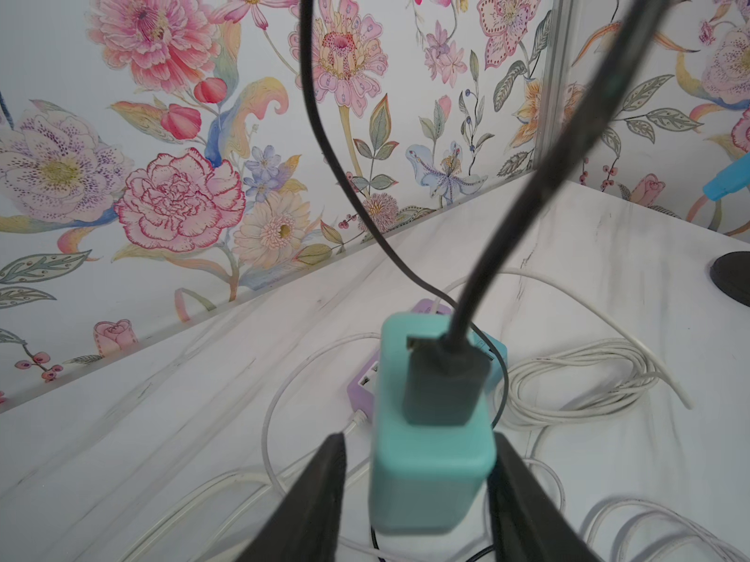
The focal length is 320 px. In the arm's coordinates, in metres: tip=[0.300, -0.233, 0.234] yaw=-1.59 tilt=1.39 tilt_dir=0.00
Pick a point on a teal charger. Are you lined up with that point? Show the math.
Teal charger: at (430, 485)
Going straight down, the gripper lands at: (417, 452)
Gap right in the picture ≈ 0.004 m
Gap up in the picture ≈ -0.014 m
Picture right, in the arm's axes = (cos(yaw), sin(yaw)) = (cos(-1.59), sin(-1.59)) = (-0.019, -1.000)
Picture up, in the arm's axes = (-sin(yaw), cos(yaw)) = (1.000, -0.019)
Move = gap right × picture right + gap up × picture up = 0.004 × (-0.019, -1.000) + (-0.014) × (1.000, -0.019) = (-0.014, -0.004) m
New position = tip + move = (0.300, -0.233) + (-0.014, -0.004) = (0.286, -0.237) m
Length of the move = √((-0.014)² + (-0.004)²) = 0.015 m
Lined up (within 0.02 m)? 0.015 < 0.02, so yes
